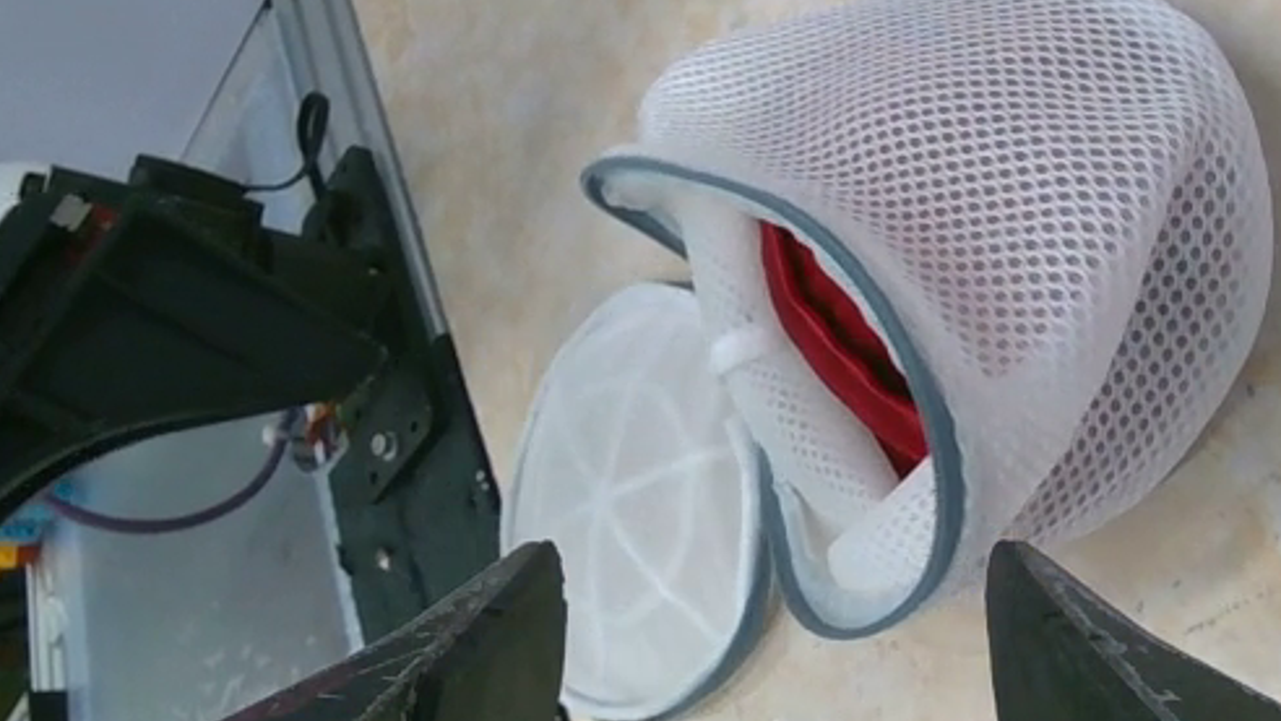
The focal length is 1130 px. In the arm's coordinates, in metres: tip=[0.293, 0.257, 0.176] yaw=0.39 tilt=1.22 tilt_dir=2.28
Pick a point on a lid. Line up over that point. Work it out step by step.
Lid: at (639, 477)
Where the gripper would land: (1228, 612)
Error right in the picture ≈ -0.210 m
Error up in the picture ≈ 0.056 m
Picture right, in the arm's axes = (cos(yaw), sin(yaw)) = (cos(0.39), sin(0.39)) = (0.925, 0.380)
Picture up, in the arm's axes = (-sin(yaw), cos(yaw)) = (-0.380, 0.925)
Move = error right × picture right + error up × picture up = -0.210 × (0.925, 0.380) + 0.056 × (-0.380, 0.925) = (-0.216, -0.028) m
Goal = tip + move = (0.293, 0.257) + (-0.216, -0.028) = (0.077, 0.229) m
Distance to move = √((-0.216)² + (-0.028)²) = 0.218 m
Lined up before moving (within 0.02 m)? 0.218 ≥ 0.02, so no
